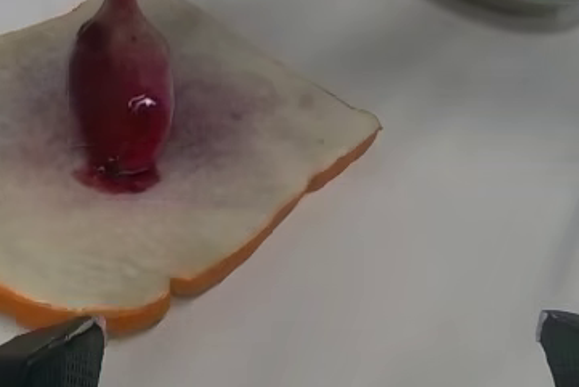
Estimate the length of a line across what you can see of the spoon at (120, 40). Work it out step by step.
Physical size ≈ 2.1 cm
Edge pixels: (76, 40), (164, 40)
Apparent size = 164 - 76 = 88 px
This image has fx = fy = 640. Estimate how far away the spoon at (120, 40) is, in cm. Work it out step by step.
Depth = focal length · physical size / apparent size = 640 · 2.1 / 88 = 15.3 cm
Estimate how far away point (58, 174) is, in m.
0.168
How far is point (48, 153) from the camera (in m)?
0.172
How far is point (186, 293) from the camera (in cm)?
16.2
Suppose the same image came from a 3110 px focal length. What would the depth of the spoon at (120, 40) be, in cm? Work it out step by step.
Depth = focal length · physical size / apparent size = 3110 · 2.1 / 88 = 74.2 cm
